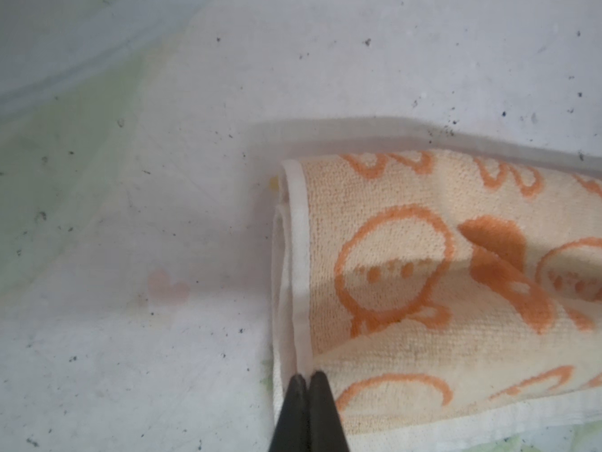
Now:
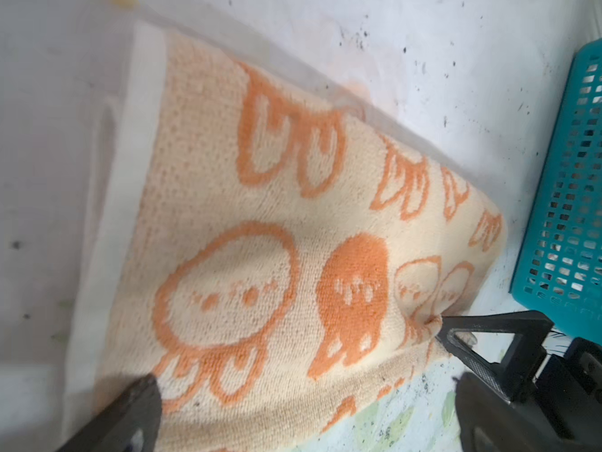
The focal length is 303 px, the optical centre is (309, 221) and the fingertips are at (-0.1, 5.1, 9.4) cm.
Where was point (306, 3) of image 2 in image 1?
[394, 127]
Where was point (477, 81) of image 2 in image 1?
out of view
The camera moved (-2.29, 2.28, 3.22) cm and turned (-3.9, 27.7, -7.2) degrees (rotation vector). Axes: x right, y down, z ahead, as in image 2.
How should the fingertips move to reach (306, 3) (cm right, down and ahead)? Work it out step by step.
Same point in image 1: (394, 127)
Lens distortion: small
Corrected for the turn = (394, 127) rotated by (3.9, -27.7, 7.2) degrees = (258, 108)
Parallax in y = 108 - 3 = 105 px
Pixels from centre = 108 - 221 = -113 px
Depth = (focal length * move down - pixels from centre * move ahead) / parallax = (303 * 2.28 - (-113) * 3.22) / 105 = (690.84 - (-363.86)) / 105 = 1054.7 / 105 = 10.0 cm
Right of the camera ≈ -0.1 cm
Down from the camera ≈ -6.7 cm
Offset = (right, down, depth) - fingertips = (-0.1, -6.7, 10.0) - (-0.1, 5.1, 9.4) = (0.0, -11.8, 0.6) cm
Would the fingertips close on that exact spot? no
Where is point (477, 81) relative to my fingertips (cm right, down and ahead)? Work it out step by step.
Same point in image 1: out of view, so can't triangulate
Estimated depth ≈ 19.9 cm
Right of the camera ≈ 11.1 cm
Down from the camera ≈ -8.6 cm
Offset = (right, down, depth) - fingertips = (11.1, -8.6, 19.9) - (-0.1, 5.1, 9.4) = (11.2, -13.7, 10.5) cm
Would the fingertips close on that exact spot? no
